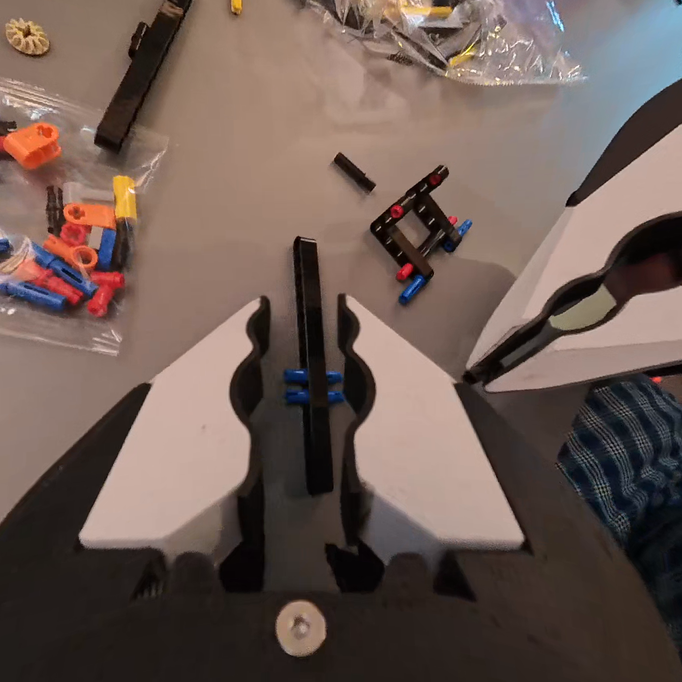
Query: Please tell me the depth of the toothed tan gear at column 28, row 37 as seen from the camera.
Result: Roughly 13.7cm from the viewpoint.
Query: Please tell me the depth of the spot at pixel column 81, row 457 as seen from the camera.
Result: Roughly 7.2cm from the viewpoint.
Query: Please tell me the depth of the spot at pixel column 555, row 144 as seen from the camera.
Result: Roughly 31.2cm from the viewpoint.
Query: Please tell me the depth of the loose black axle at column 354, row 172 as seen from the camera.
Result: Roughly 19.9cm from the viewpoint.
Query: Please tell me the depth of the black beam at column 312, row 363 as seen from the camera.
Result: Roughly 15.9cm from the viewpoint.
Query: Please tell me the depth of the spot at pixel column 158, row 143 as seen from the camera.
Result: Roughly 15.3cm from the viewpoint.
